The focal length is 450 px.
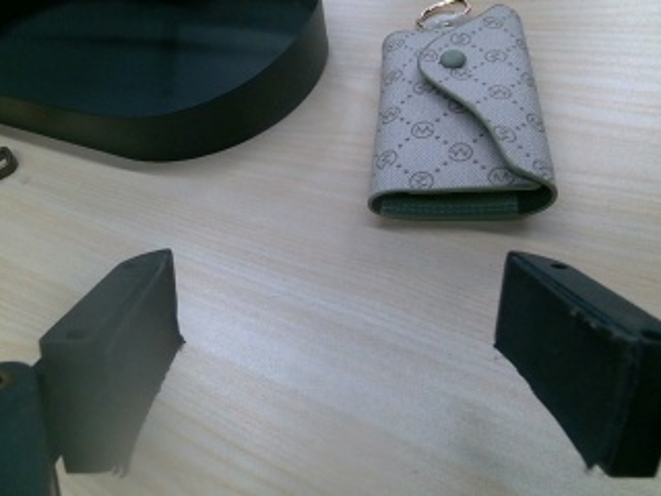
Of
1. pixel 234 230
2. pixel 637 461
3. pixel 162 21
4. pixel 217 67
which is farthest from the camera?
pixel 162 21

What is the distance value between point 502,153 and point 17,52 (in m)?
0.35

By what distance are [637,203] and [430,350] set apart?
0.10 m

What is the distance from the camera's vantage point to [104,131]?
213mm

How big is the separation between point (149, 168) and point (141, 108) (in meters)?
0.05

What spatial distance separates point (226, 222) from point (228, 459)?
0.10 m

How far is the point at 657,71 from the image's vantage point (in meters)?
0.21

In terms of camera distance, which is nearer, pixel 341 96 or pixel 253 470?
pixel 253 470

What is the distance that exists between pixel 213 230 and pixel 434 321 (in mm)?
99

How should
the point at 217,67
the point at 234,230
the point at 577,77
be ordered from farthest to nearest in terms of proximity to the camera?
the point at 217,67 → the point at 577,77 → the point at 234,230

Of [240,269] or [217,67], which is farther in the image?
[217,67]

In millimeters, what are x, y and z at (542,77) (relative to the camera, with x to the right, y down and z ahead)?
(97, -79, 214)

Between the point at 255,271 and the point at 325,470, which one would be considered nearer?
the point at 325,470

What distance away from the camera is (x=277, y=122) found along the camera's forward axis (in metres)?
0.22

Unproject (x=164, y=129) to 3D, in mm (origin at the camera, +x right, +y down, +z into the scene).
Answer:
(-77, -55, 203)

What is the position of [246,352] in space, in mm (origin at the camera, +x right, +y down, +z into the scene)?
(-30, 37, 159)

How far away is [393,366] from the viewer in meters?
0.15

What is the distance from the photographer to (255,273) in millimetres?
177

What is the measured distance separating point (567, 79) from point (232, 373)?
0.636 ft

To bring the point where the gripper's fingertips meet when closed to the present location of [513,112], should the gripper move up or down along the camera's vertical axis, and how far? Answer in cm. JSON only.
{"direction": "up", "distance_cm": 5.6}

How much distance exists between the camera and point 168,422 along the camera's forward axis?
148 mm

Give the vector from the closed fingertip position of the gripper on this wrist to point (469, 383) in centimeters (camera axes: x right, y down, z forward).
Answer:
(4.3, 3.6, 3.0)

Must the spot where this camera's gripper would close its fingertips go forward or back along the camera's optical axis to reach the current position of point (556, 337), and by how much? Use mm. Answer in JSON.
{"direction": "back", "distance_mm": 30}

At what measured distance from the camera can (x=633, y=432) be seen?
7.0 centimetres

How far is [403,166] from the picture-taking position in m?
0.17

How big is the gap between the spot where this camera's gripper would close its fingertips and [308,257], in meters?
0.07

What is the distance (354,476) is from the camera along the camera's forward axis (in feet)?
0.43
